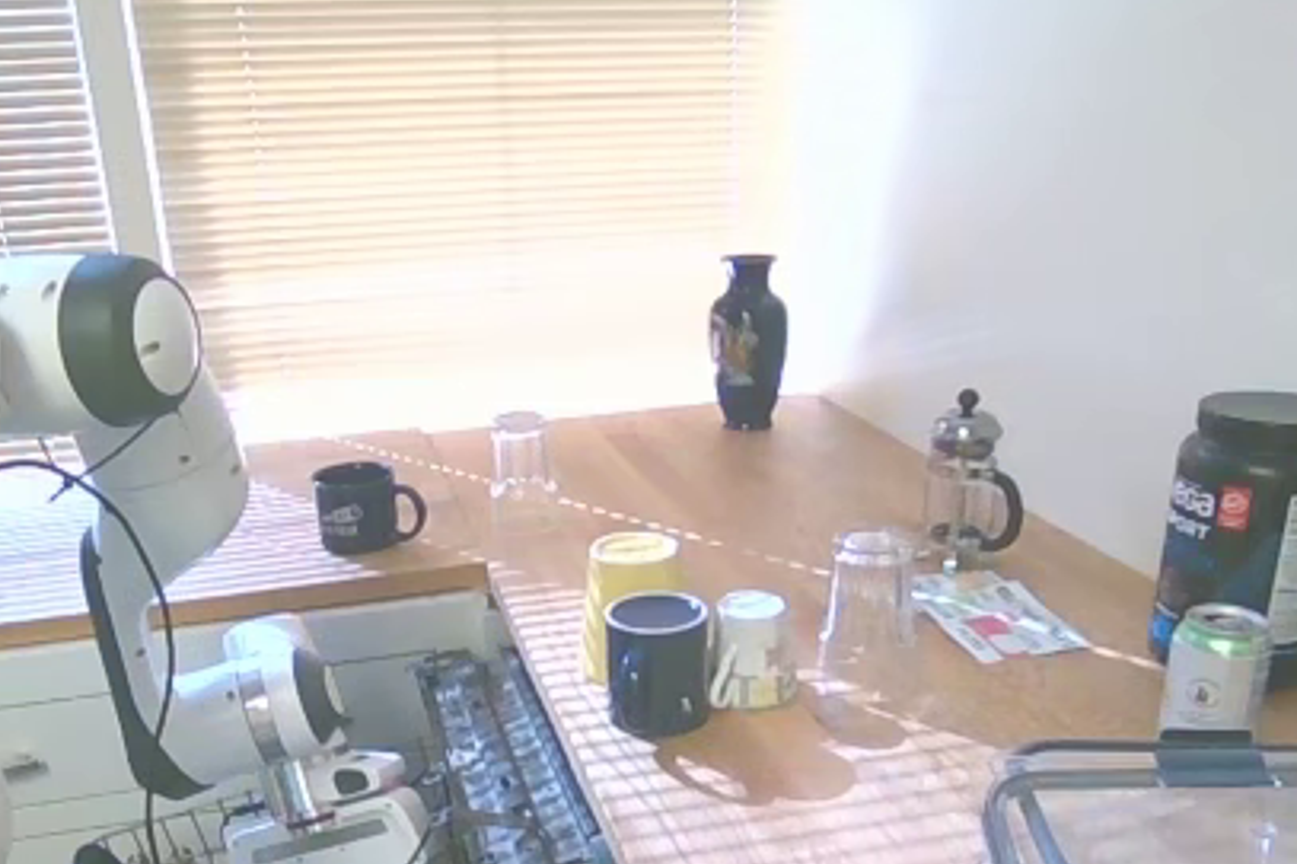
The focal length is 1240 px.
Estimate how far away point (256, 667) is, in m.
1.03
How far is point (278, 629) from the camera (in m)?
1.11
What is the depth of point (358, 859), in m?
1.12
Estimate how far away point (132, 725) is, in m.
0.99
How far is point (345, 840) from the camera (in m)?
1.12
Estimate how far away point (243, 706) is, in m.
1.02
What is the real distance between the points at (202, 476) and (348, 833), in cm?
39.4
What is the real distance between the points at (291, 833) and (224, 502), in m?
0.38
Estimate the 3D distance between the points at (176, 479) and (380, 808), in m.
0.38
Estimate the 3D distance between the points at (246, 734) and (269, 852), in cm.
18.3
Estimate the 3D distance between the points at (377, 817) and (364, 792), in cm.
2.8
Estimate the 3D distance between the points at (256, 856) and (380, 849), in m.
0.13
